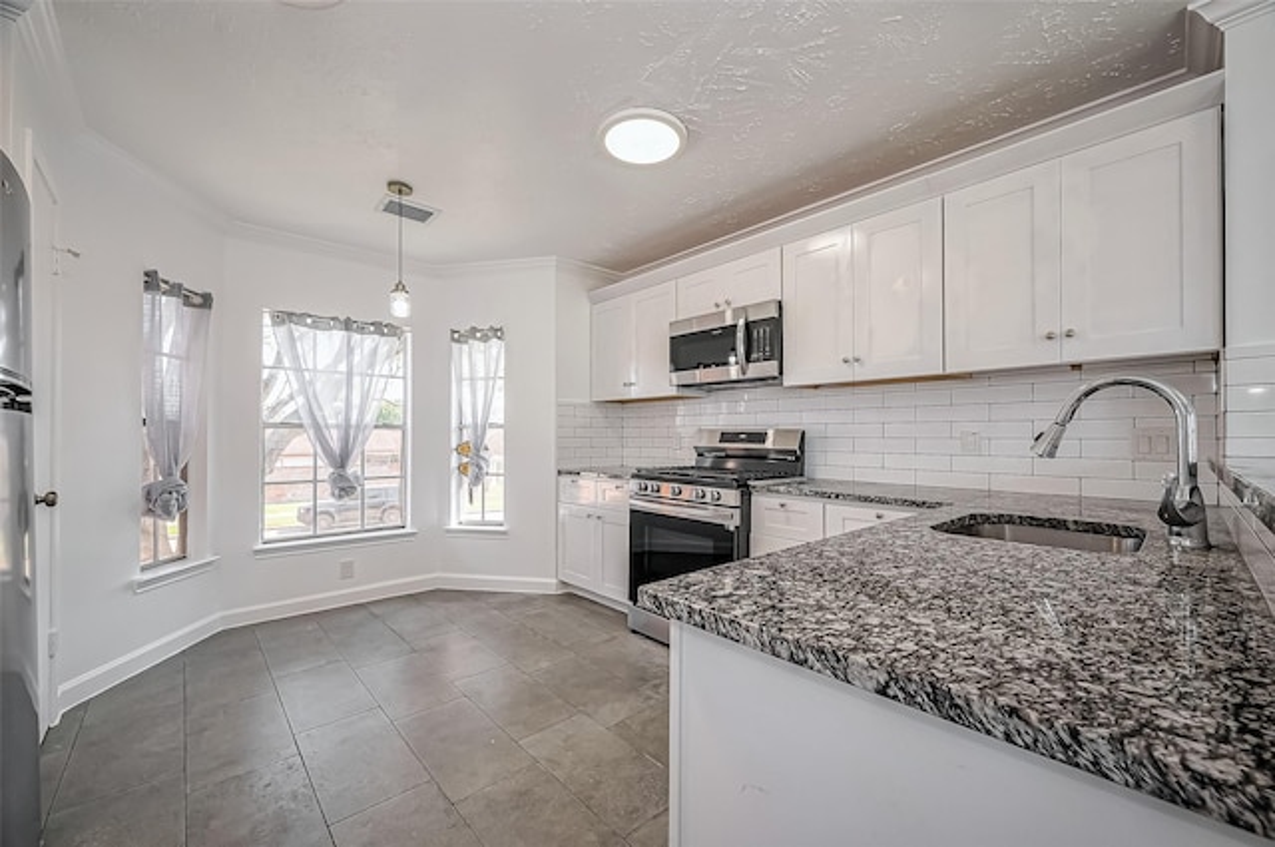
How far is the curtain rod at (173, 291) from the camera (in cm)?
288.1
